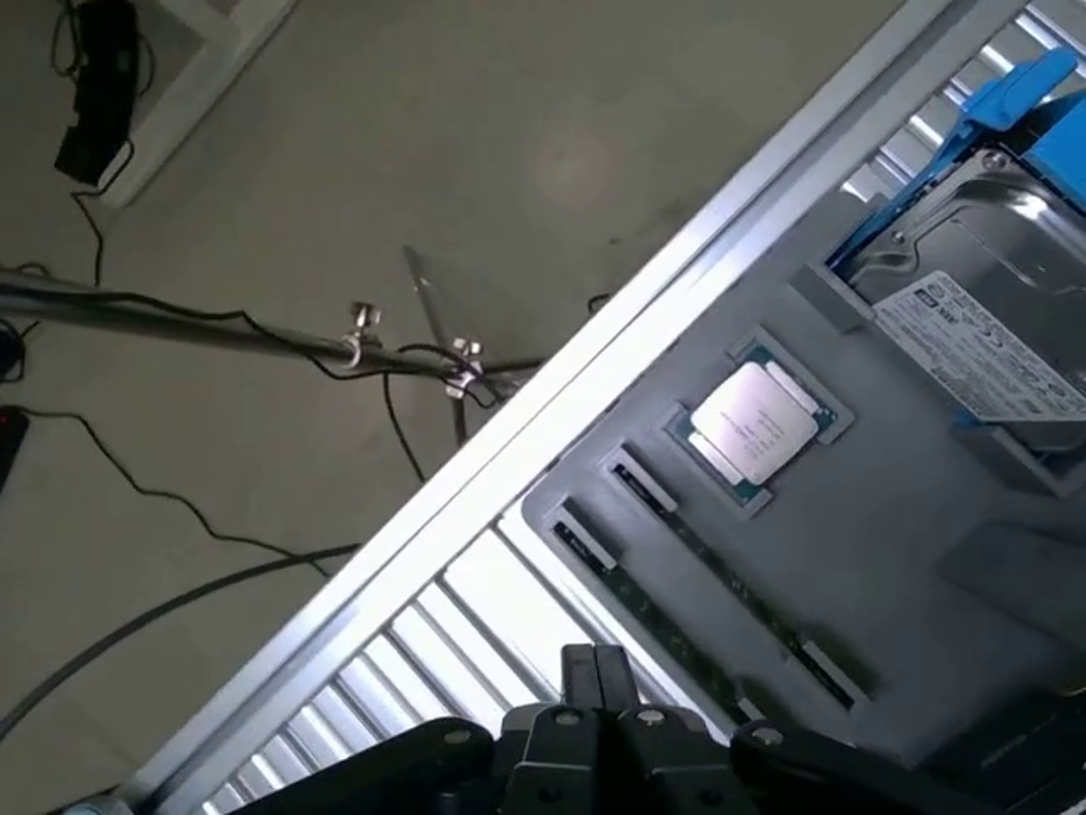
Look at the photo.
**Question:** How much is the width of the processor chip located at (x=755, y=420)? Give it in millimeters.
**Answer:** 48

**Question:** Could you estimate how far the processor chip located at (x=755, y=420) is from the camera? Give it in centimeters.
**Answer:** 28

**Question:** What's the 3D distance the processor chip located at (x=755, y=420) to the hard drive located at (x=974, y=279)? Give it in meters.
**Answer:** 0.11

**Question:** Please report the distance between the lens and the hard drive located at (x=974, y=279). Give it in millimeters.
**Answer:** 182

